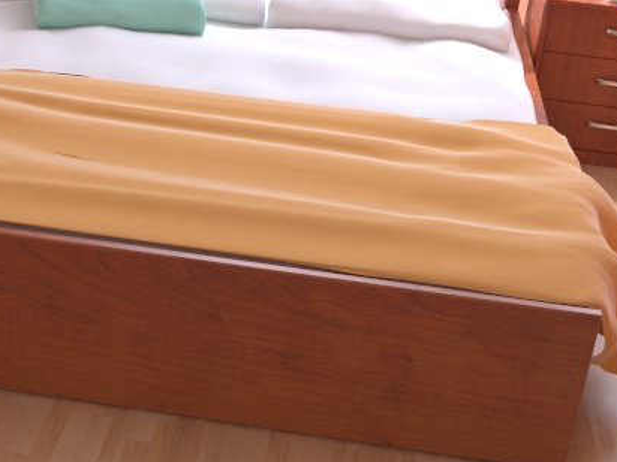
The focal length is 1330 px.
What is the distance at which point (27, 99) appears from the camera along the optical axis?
258cm

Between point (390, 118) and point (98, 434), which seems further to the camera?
point (390, 118)

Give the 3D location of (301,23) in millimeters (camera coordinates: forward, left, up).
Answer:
(3343, 19, 518)

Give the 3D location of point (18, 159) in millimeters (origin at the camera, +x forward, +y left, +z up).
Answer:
(2296, 506, 126)

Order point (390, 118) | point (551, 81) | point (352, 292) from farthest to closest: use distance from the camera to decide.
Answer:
1. point (551, 81)
2. point (390, 118)
3. point (352, 292)

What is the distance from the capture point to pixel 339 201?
7.61 ft

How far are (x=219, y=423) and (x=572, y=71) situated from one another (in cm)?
169

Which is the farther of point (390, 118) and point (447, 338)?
point (390, 118)

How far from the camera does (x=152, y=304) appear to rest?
7.01ft

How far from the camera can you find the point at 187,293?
2.13m

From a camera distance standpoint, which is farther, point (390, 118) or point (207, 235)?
point (390, 118)

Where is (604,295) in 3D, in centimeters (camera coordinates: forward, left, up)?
(217, -47, -10)

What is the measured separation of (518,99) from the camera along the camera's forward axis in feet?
9.87

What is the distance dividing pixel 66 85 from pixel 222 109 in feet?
1.06

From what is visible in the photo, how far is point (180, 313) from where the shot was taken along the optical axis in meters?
2.14

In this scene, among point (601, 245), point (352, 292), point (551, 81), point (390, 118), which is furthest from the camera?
point (551, 81)

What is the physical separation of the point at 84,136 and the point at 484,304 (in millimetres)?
820

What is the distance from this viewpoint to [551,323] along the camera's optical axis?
2.10 m

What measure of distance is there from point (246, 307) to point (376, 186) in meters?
0.39

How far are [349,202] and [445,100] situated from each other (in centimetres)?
72

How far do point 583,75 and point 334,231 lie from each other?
152cm

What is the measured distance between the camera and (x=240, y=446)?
216 centimetres

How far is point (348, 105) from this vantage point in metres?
2.80
